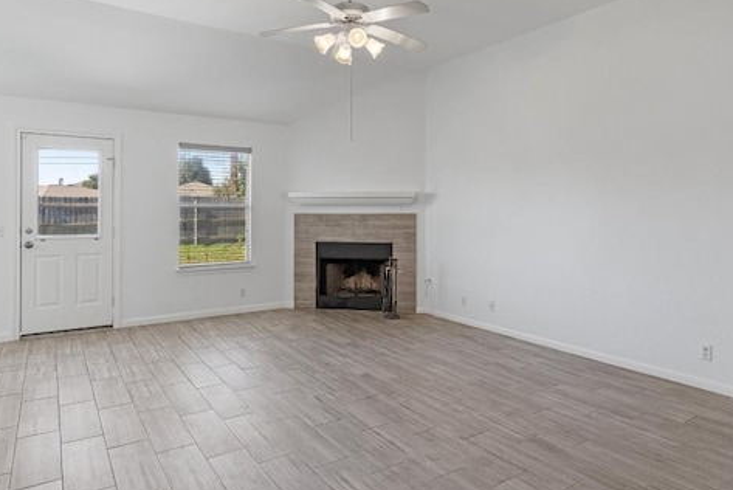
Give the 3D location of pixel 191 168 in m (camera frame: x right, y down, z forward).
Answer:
(-2.25, -1.00, 6.09)

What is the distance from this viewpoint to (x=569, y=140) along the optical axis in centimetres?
446

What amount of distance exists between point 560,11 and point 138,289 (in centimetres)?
546

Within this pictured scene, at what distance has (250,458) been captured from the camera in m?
2.69

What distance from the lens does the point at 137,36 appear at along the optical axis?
432 centimetres

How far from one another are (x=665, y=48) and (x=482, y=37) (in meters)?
1.77

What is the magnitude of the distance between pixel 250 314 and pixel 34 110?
337 centimetres

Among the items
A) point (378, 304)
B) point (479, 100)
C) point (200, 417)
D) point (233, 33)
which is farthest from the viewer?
point (378, 304)

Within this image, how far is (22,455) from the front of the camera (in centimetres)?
276

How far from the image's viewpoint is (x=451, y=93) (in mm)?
5725

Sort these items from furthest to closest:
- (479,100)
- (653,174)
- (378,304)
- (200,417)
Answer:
(378,304) → (479,100) → (653,174) → (200,417)

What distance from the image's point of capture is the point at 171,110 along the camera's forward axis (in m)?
5.77

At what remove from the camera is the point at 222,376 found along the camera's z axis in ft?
13.1

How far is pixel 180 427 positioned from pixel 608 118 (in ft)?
13.7

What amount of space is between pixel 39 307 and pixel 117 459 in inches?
135

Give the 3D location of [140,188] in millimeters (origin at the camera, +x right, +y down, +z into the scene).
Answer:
(-2713, -689, 5709)

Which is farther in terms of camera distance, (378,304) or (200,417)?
(378,304)

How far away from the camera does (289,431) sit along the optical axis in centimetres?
301

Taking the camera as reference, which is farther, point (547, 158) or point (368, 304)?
point (368, 304)

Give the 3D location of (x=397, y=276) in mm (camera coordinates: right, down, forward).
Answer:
(418, 413, 6322)

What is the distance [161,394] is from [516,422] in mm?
2548

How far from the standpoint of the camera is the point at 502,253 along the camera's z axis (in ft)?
17.0

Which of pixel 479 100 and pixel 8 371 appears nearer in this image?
pixel 8 371
